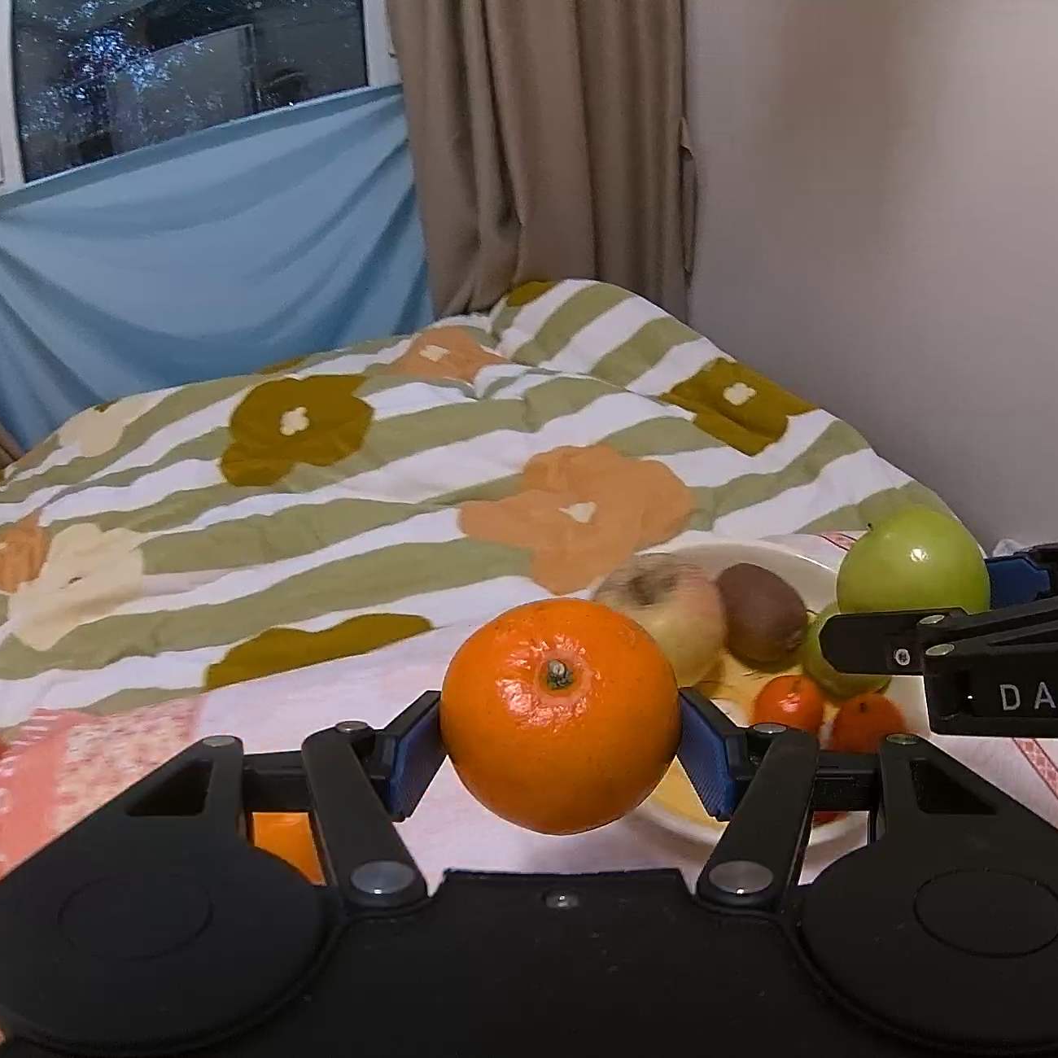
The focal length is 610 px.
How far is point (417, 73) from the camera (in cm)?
86.1
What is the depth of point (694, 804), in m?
0.264
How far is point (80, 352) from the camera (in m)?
1.014
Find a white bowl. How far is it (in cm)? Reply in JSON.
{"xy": [777, 558], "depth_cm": 35.6}
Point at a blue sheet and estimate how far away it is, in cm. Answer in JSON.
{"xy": [191, 260], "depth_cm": 104.0}
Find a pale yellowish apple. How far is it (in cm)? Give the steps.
Location: (667, 611)
Opposite edges: (625, 562), (721, 658)
Span in the image = sqrt((721 - 625)^2 + (658 - 562)^2) = 136 px
Real span ≈ 6.7 cm
Depth = focal length * real span / span in the image = 610 * 6.7 / 136 = 30.1 cm
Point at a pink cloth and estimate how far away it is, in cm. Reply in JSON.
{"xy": [312, 708], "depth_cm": 31.6}
